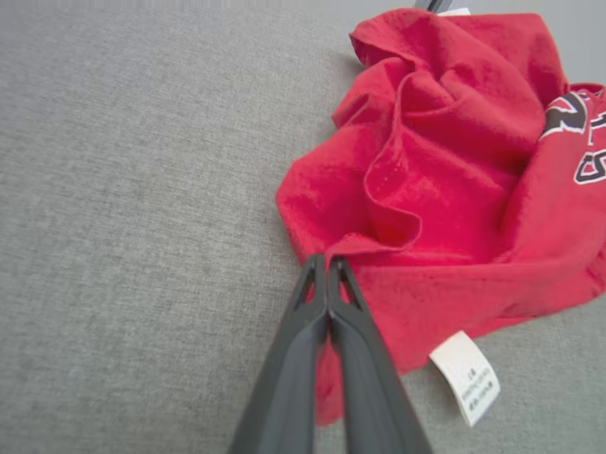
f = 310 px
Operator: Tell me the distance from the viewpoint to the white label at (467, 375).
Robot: The white label at (467, 375) sits about 10.5 cm away.
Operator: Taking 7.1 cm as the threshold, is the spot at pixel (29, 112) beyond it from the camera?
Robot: Yep
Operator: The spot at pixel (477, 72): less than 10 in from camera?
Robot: Yep
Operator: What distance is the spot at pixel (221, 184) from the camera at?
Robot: Somewhere near 14.5 cm.
